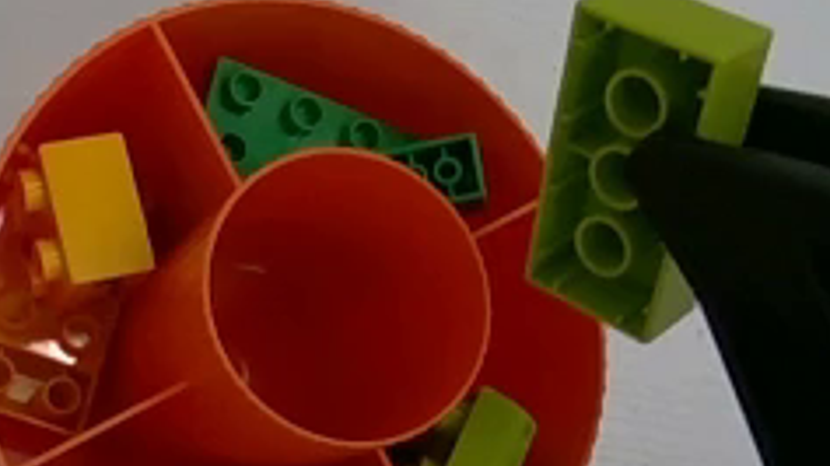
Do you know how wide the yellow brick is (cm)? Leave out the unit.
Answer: 1.9
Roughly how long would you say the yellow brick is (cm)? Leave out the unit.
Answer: 3.1
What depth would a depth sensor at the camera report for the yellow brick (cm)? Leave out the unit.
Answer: 29.6
